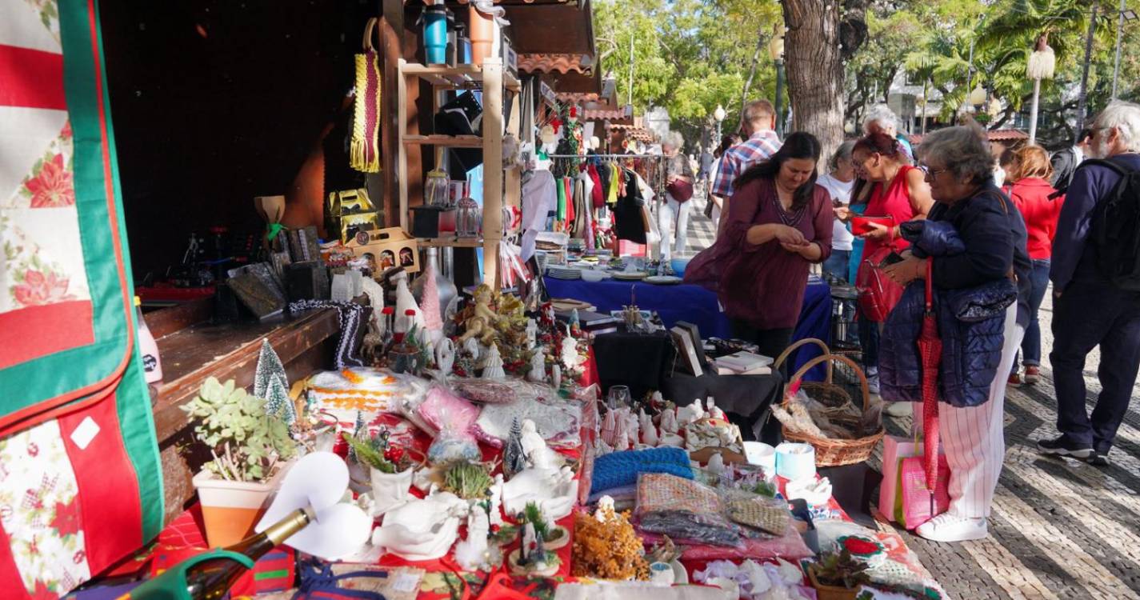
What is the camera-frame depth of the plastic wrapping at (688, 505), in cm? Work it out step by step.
Edge pixels: (635, 513), (742, 538)
Actual size across the line of sight ≈ 31.4 cm
Apparent size = √((742 - 635)² + (538 - 513)²) = 110 px
Focal length ≈ 780 px
Distance from the camera = focal length × actual size / apparent size = 780 × 31.4 / 110 = 222.7 cm
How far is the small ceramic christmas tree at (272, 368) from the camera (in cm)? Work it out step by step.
Edge pixels: (268, 341), (260, 397)
Actual size across the line of sight ≈ 15.7 cm
Apparent size = √((268 - 260)² + (397 - 341)²) = 57 px
Distance from the camera = focal length × actual size / apparent size = 780 × 15.7 / 57 = 214.8 cm
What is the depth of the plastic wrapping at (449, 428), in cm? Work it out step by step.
Edge pixels: (438, 384), (438, 463)
Actual size across the line of sight ≈ 23.8 cm
Apparent size = 463 - 384 = 79 px
Distance from the camera = focal length × actual size / apparent size = 780 × 23.8 / 79 = 235.0 cm
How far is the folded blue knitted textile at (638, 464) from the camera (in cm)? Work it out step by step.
Edge pixels: (591, 475), (690, 460)
Actual size across the line of sight ≈ 33.4 cm
Apparent size = √((690 - 591)² + (475 - 460)²) = 100 px
Distance from the camera = focal length × actual size / apparent size = 780 × 33.4 / 100 = 260.5 cm
